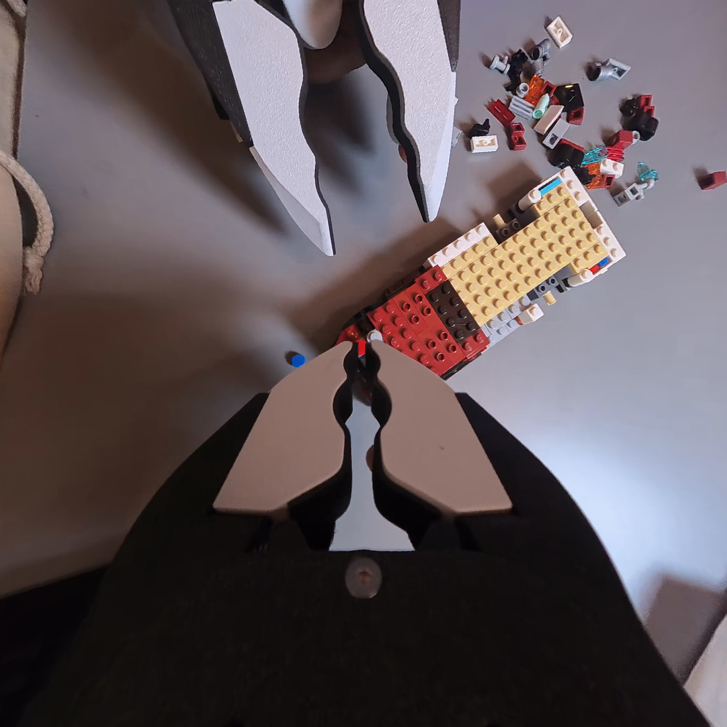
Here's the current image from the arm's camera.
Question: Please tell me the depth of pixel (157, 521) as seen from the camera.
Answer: Approx. 6.1 centimetres

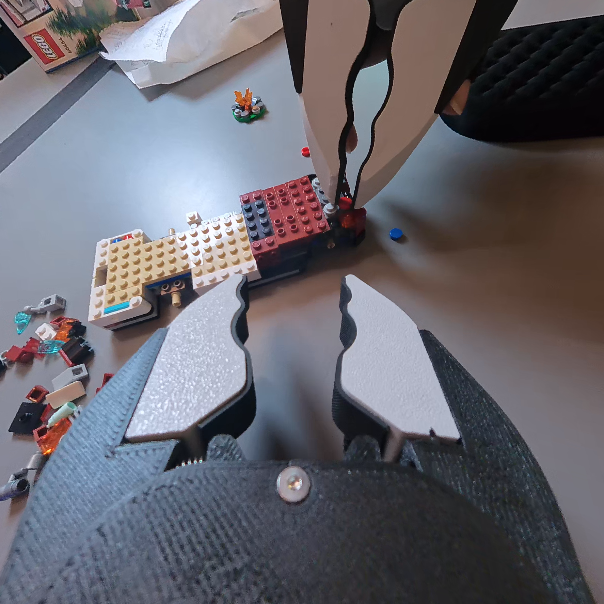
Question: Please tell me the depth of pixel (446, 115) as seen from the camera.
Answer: Approx. 21.9 centimetres

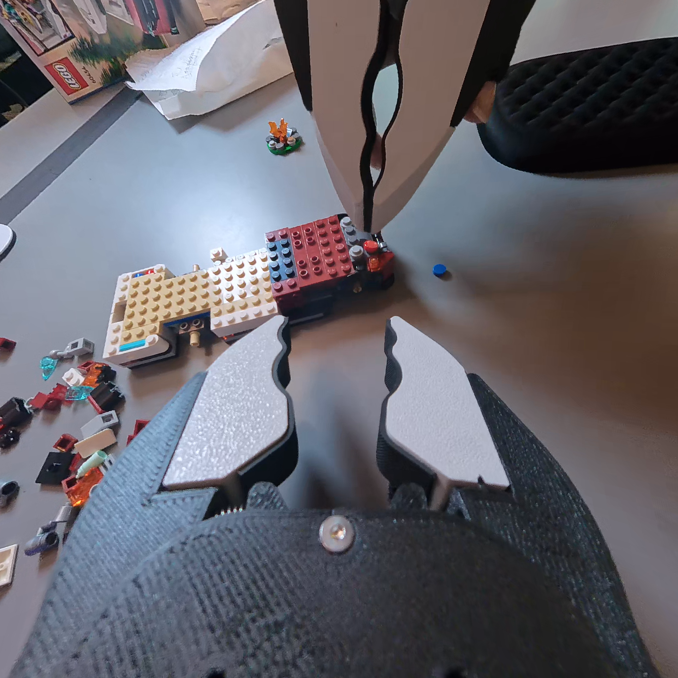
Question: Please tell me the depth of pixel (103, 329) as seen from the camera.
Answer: Approx. 20.1 centimetres

